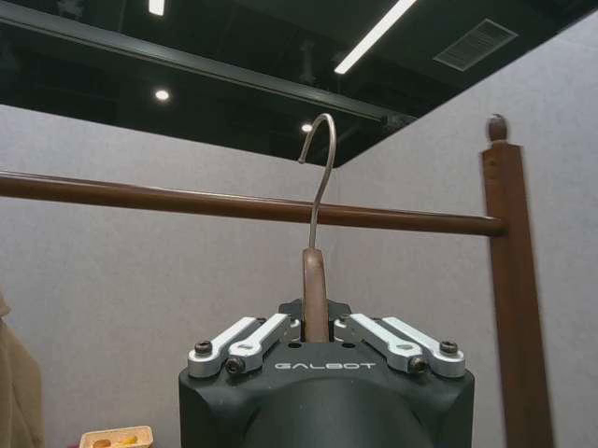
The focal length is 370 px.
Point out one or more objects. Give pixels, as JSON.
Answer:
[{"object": "metal hook", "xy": [332, 151]}, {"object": "wooden hanger", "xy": [316, 288]}]

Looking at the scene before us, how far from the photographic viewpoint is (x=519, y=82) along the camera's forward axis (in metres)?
1.31

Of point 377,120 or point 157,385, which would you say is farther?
point 377,120

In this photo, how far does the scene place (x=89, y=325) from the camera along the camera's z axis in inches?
69.82

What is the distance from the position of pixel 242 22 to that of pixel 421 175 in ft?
9.19

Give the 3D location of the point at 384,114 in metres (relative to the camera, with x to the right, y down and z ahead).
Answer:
(1.074, -1.342, 4.367)

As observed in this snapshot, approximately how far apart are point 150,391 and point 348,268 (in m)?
1.25

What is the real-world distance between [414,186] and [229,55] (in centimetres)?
321.4

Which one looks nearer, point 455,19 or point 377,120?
point 455,19

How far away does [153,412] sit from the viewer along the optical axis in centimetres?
181.5

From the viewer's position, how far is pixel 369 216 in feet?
1.31

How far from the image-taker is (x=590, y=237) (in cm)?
105.2

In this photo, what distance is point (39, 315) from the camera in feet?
5.58

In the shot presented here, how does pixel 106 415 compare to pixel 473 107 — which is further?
pixel 106 415

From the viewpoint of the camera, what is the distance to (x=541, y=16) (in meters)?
3.08

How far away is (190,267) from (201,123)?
2.04m

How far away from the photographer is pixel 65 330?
173.1 cm

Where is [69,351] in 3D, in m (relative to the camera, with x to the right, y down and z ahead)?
(-1.073, 0.598, 1.723)
